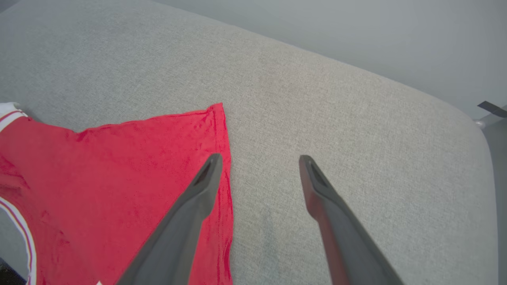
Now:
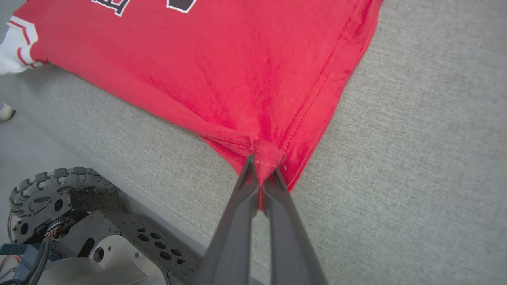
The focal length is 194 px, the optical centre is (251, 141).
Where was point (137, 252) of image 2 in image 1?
out of view
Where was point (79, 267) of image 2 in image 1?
out of view
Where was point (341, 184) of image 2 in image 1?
out of view
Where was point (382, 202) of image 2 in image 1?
out of view
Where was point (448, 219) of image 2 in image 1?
out of view
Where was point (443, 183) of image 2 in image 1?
out of view
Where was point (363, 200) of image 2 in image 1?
out of view
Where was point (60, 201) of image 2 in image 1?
out of view
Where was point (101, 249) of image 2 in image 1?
out of view
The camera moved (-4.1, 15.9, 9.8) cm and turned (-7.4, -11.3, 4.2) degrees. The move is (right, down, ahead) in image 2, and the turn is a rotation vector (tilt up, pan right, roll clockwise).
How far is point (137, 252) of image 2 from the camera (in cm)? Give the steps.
In image 1: out of view, so can't triangulate
Depth by eye ≈ 35.1 cm
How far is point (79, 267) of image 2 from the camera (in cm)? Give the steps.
In image 1: out of view, so can't triangulate
Depth by eye ≈ 27.3 cm
